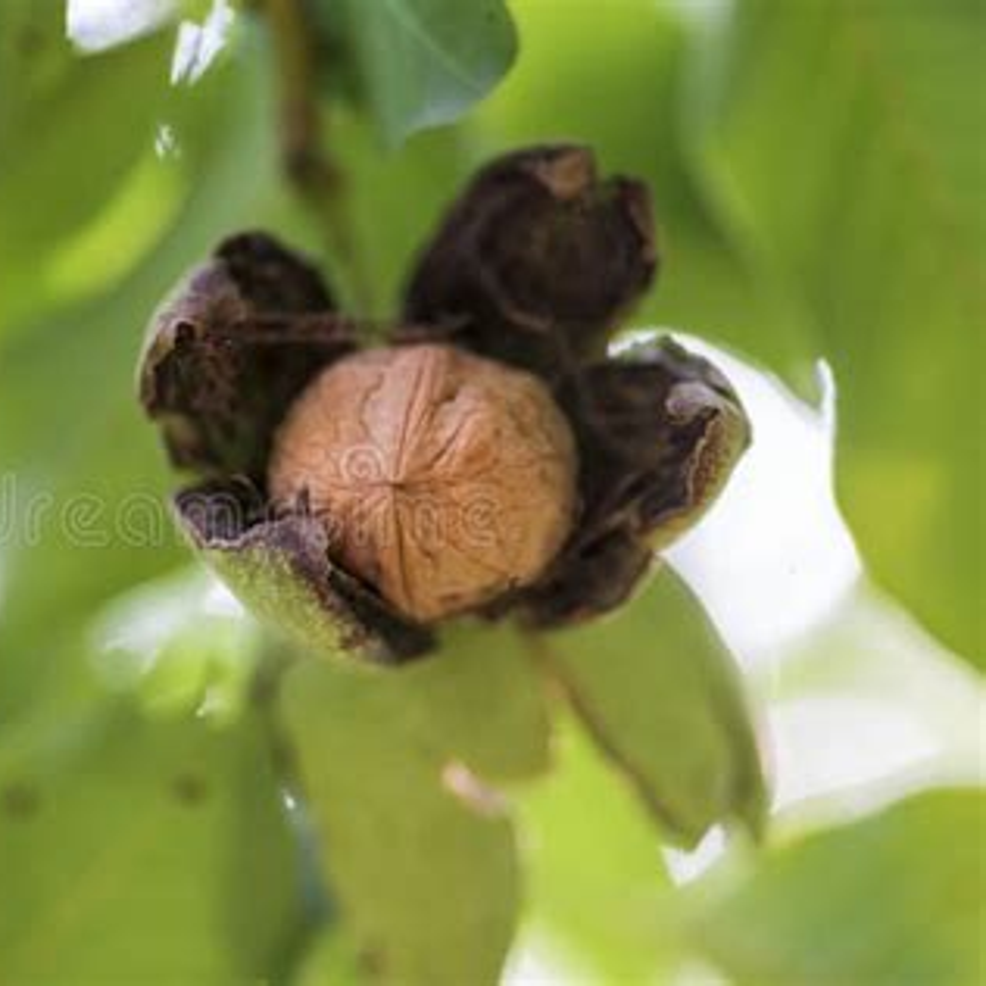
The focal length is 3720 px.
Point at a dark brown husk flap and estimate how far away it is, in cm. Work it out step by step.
Location: (638, 469)
Endpoints: (569, 622), (691, 354)
Apparent span = sqrt((691 - 569)^2 + (622 - 354)^2) = 294 px
Real span: about 3.4 cm
Depth = focal length * real span / apparent span = 3720 * 3.4 / 294 = 43.0 cm
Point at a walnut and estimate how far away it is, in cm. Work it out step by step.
Location: (432, 475)
Endpoints: (285, 419), (569, 525)
Apparent span = sqrt((569 - 285)^2 + (525 - 419)^2) = 303 px
Real span: about 3.4 cm
Depth = focal length * real span / apparent span = 3720 * 3.4 / 303 = 41.7 cm
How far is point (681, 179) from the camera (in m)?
0.56
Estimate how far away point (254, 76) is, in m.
0.54
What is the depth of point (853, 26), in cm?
51.4
